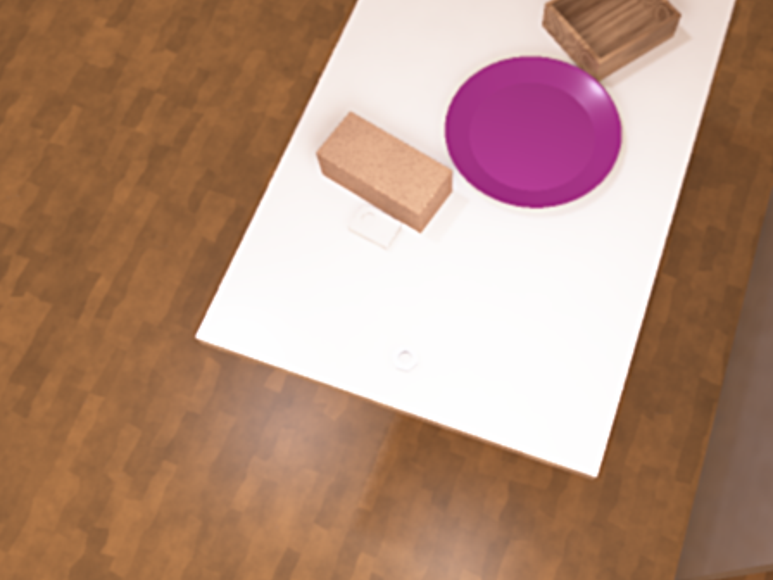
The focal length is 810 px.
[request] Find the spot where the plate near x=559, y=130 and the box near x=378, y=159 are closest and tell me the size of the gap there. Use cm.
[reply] 2.0 centimetres.
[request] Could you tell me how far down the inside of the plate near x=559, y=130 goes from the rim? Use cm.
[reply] 1.5 centimetres.
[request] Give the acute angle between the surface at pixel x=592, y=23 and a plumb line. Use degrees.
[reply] 90 deg.
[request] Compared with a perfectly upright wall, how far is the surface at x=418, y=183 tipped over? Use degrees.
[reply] 90 deg.
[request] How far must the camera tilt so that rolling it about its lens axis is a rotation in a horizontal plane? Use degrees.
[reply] 23 deg.
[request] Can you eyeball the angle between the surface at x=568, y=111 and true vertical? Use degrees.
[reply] 90 deg.
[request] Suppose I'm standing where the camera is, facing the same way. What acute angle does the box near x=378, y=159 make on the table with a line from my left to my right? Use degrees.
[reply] 35 deg.
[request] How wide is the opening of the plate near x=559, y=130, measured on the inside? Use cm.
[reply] 26.3 centimetres.
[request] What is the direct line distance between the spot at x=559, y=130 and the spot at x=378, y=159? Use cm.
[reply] 28.6 centimetres.
